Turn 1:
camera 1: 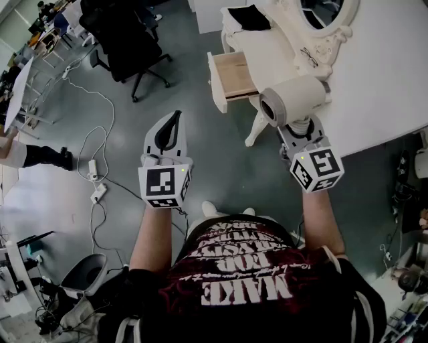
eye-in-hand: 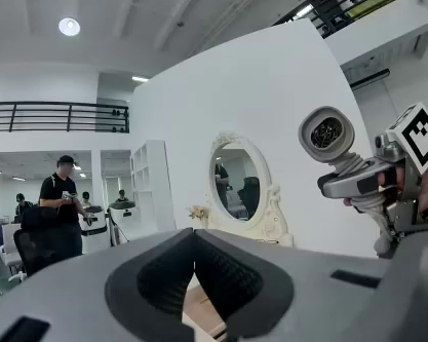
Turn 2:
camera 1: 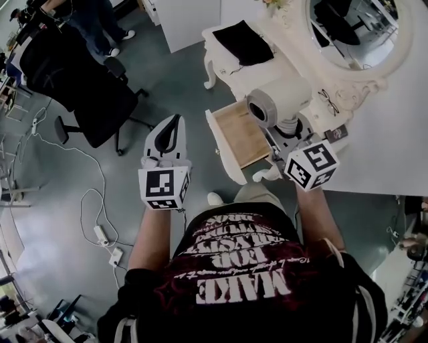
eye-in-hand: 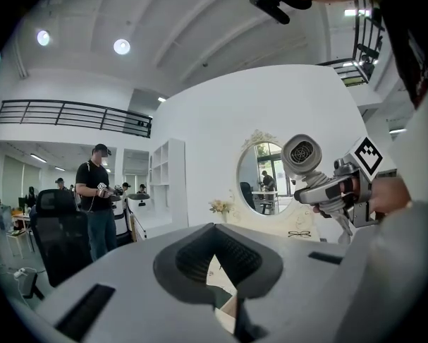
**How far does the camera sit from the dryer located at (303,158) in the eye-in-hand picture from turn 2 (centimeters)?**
15.3 centimeters

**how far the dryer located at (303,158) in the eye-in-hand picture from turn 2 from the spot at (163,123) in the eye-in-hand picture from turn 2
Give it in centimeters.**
272.9 centimeters

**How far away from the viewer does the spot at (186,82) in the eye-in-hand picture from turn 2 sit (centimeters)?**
389.4 centimeters

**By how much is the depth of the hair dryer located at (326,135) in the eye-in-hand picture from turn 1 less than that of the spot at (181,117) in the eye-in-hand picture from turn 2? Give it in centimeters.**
147.8 centimeters

